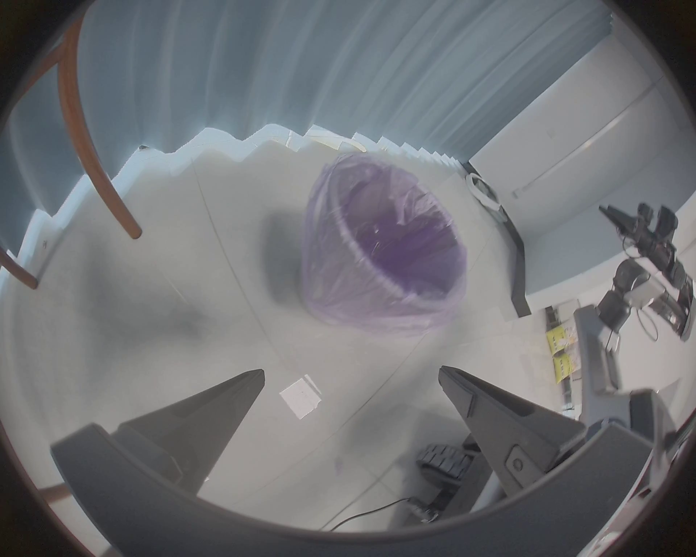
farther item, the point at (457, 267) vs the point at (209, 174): The point at (209, 174).
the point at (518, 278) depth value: 1092 mm.
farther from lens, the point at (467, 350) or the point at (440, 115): The point at (440, 115).
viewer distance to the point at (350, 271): 174 mm.
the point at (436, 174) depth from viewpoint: 1073 mm.
